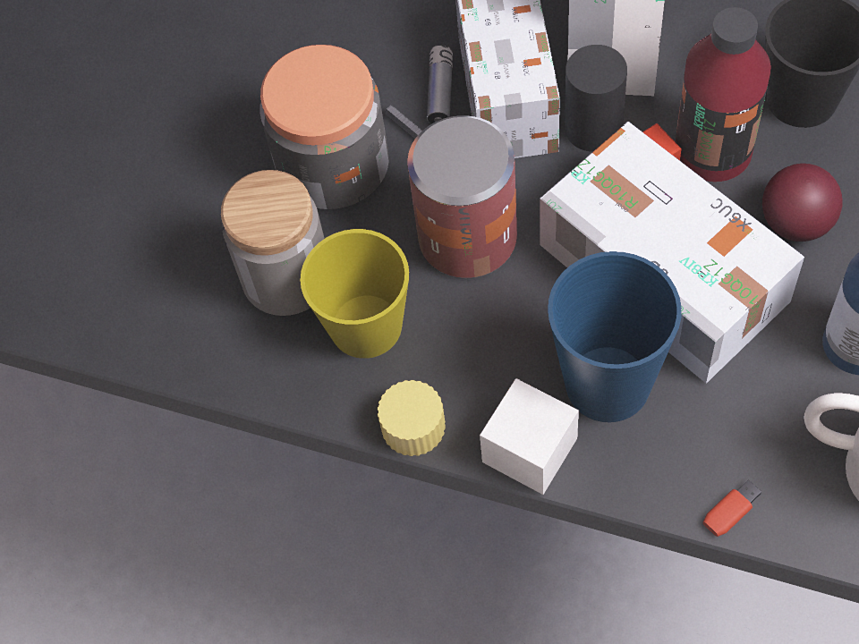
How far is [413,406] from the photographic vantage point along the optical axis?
1.035m

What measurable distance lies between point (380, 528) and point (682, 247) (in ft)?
3.012

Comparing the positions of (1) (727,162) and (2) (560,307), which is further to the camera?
(1) (727,162)

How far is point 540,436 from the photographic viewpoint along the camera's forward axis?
998 millimetres

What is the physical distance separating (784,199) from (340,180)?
322mm

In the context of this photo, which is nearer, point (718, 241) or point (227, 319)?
point (718, 241)

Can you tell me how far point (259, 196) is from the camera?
3.398 feet

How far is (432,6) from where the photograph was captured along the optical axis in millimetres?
1233

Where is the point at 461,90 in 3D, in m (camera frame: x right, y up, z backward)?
(0.025, 0.184, -1.192)

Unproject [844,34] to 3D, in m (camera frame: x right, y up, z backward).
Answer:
(0.311, 0.216, -1.125)

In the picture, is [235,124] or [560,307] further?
[235,124]

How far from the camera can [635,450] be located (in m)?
1.040

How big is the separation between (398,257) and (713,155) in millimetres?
252

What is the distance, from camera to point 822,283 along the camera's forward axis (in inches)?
42.93

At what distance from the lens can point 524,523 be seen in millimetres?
1857

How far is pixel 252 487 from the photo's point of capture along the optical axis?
6.249 ft

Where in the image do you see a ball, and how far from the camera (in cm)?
(802,202), 106.3 cm

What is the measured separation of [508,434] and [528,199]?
0.722 ft
